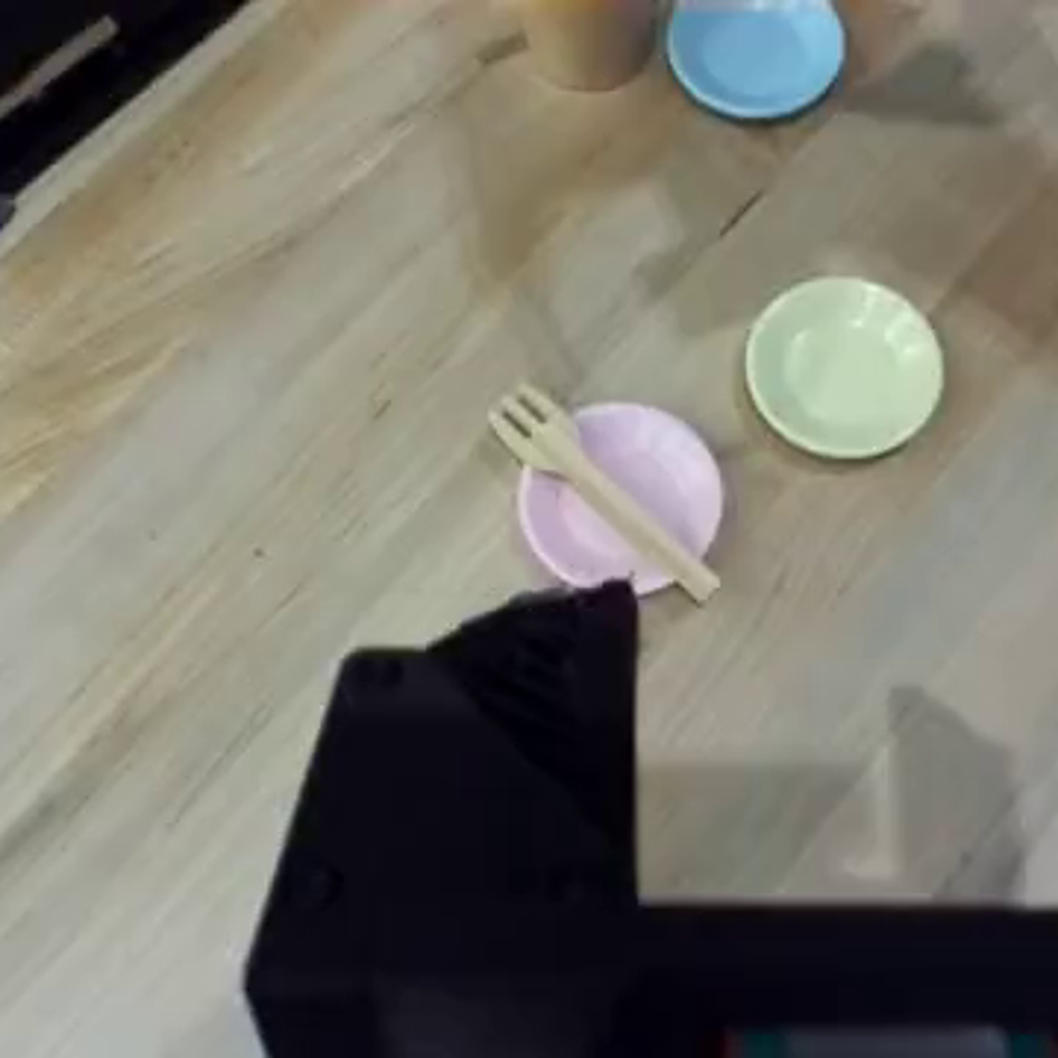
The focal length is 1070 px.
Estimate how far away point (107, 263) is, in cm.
45.2
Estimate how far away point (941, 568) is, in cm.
41.9
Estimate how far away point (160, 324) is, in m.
0.44
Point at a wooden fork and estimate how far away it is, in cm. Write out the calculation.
Pixel: (536, 427)
Edges: (504, 397), (706, 599)
Apparent span = √((706 - 504)² + (599 - 397)²) = 286 px
Actual span ≈ 11.3 cm
Distance from the camera = focal length × actual span / apparent span = 1070 × 11.3 / 286 = 42.3 cm
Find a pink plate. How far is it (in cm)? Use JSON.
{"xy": [645, 445], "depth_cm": 42.5}
